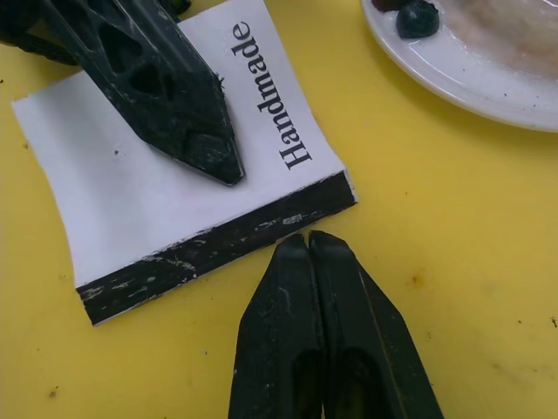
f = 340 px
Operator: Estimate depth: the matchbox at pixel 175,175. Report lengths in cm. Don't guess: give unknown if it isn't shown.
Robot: Approx. 10.3 centimeters.
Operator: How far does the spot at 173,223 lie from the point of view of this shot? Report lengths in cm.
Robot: Approx. 9.9 centimeters.
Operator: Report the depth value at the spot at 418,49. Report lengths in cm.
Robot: Approx. 11.3 centimeters.
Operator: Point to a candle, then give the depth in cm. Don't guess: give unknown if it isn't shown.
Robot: unknown
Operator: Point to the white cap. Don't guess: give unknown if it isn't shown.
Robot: unknown
